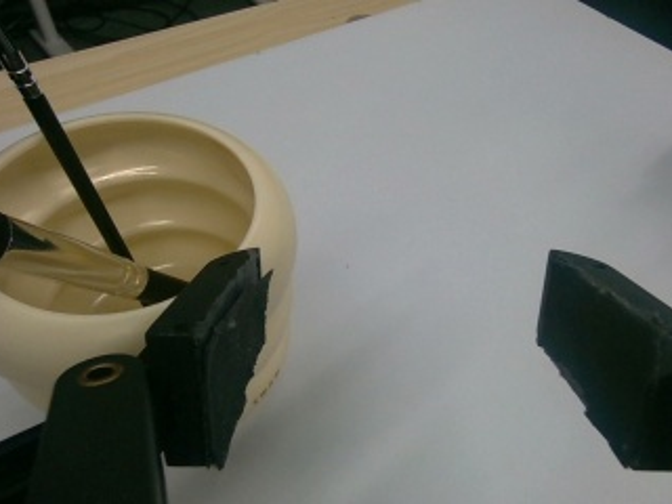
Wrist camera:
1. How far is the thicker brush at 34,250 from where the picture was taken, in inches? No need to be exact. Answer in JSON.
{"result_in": 5}
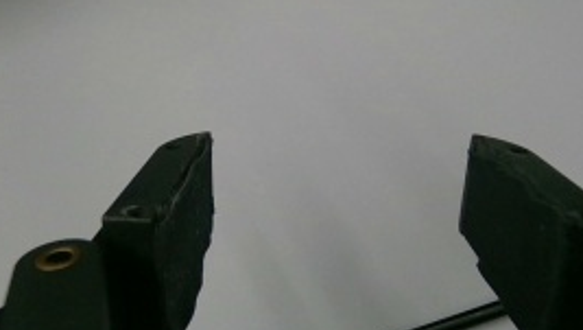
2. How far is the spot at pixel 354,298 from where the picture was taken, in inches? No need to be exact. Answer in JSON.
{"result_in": 7}
